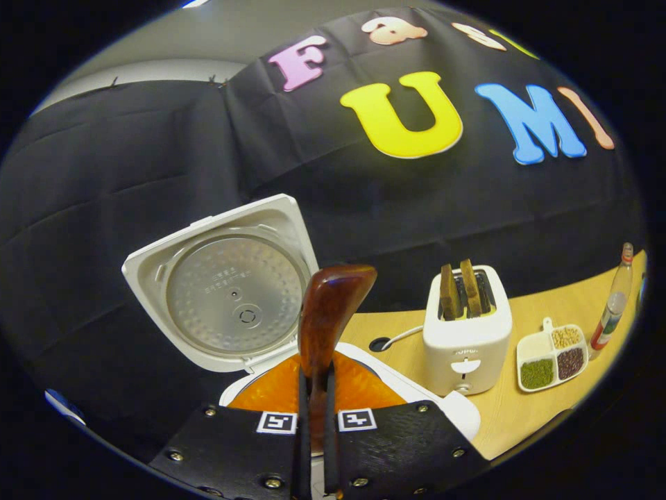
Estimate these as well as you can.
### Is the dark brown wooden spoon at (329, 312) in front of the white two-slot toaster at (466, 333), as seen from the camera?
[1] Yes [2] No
1

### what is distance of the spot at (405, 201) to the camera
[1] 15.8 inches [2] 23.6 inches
2

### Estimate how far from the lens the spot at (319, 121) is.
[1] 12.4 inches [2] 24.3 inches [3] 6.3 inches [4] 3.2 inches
2

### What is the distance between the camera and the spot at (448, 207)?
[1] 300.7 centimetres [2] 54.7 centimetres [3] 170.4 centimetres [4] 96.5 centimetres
2

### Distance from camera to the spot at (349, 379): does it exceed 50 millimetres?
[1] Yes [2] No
1

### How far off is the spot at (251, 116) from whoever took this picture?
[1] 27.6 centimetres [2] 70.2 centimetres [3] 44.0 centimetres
2

